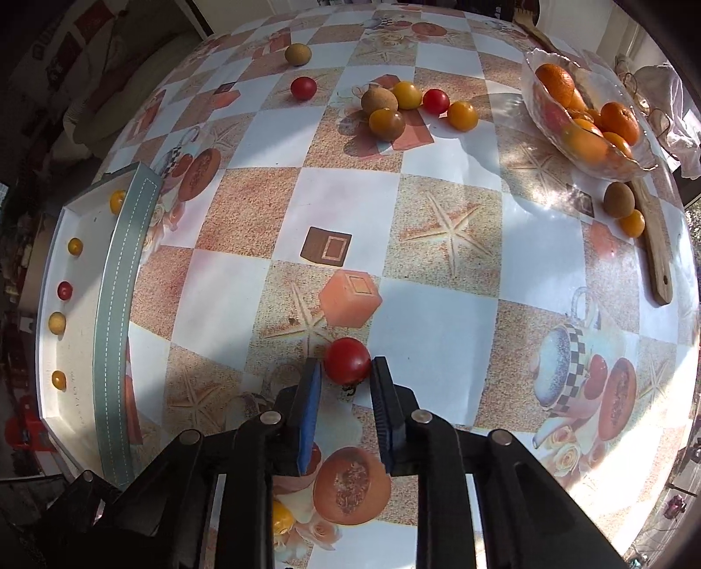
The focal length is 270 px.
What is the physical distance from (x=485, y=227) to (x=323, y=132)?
0.126m

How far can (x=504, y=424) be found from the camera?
0.110 meters

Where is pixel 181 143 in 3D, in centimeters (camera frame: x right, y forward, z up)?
(-16.3, 20.1, 15.6)

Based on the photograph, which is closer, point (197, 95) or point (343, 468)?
point (343, 468)

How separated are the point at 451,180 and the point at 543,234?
0.213ft

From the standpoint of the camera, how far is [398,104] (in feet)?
0.492

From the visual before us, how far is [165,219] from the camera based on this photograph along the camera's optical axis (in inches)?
7.12

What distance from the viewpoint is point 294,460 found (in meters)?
0.067

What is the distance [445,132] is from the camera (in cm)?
14.8

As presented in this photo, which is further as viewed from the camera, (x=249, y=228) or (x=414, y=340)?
(x=249, y=228)

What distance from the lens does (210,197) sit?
0.566ft

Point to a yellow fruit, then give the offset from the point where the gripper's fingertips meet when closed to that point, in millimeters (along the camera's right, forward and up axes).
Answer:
[281, 521], offset (-34, -24, -83)

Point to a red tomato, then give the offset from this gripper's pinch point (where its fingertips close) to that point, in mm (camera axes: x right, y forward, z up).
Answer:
(347,360), offset (1, -13, 9)

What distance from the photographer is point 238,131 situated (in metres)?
0.184

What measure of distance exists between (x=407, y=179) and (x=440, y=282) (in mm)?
65

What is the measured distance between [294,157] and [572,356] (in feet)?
0.706

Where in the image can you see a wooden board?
[653, 246]

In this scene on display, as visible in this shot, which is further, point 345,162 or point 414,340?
point 345,162

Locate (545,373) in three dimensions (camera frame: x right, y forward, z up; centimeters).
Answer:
(10.7, 11.0, -4.0)

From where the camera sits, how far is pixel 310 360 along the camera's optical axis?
118 mm
